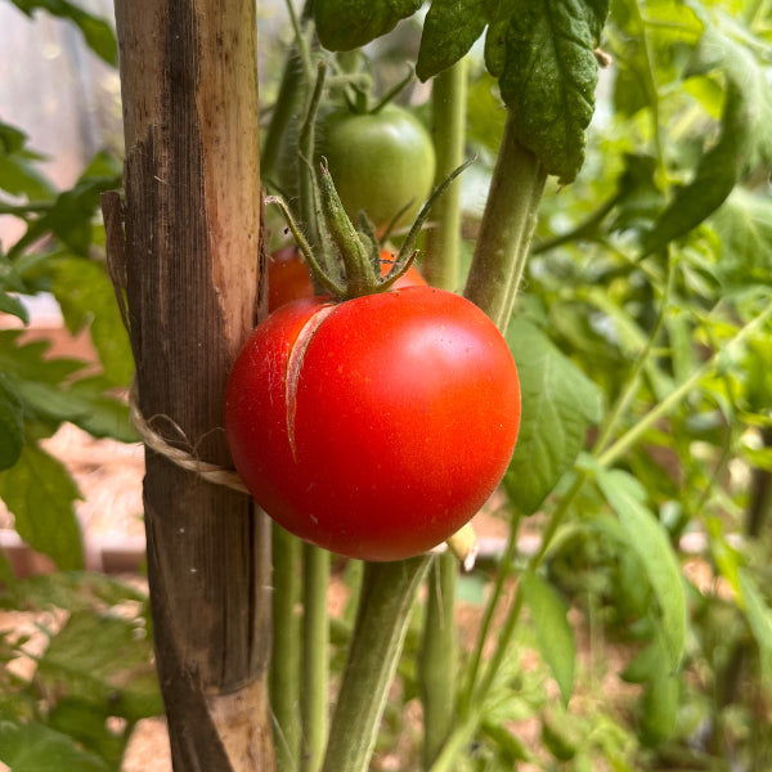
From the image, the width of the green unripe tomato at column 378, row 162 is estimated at 39 millimetres.
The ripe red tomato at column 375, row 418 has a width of 71 millimetres.
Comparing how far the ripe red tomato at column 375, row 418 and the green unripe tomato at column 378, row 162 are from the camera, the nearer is the ripe red tomato.
